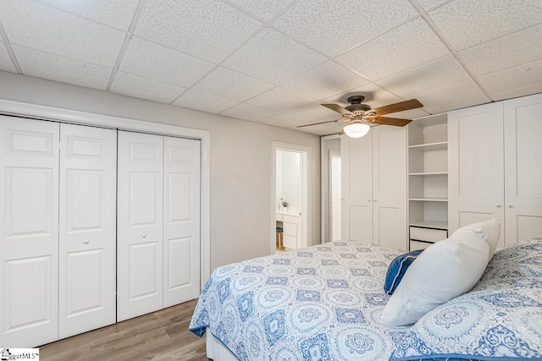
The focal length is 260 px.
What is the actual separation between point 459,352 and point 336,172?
18.3 feet

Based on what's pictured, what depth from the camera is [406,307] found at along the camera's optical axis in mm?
1202

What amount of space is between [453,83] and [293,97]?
4.99 feet

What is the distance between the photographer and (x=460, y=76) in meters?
2.27

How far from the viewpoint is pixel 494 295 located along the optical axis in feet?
3.14

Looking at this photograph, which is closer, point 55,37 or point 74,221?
point 55,37

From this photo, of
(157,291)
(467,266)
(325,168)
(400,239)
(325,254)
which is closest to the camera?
(467,266)

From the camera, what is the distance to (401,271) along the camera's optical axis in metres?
1.57

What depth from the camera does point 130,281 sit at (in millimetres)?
2852

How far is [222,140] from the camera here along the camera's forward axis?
11.7 ft

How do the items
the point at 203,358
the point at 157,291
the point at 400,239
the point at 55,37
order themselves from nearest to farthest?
the point at 55,37 < the point at 203,358 < the point at 157,291 < the point at 400,239

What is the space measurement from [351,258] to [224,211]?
6.03 ft

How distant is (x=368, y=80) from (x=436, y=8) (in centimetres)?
96

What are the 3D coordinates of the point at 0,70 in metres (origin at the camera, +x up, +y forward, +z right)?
(0.93, 2.17, -2.28)

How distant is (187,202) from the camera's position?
10.8 feet

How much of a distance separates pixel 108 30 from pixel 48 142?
1.41 metres

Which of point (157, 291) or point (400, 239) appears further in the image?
point (400, 239)

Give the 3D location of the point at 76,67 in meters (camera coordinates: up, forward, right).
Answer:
(0.94, 2.12, -1.60)

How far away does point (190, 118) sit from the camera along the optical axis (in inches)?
129

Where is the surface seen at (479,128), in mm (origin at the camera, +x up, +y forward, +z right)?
(615, 3018, 2444)

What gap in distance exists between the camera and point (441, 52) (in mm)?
1878

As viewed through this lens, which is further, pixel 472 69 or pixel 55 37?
pixel 472 69

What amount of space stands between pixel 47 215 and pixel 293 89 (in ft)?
8.57
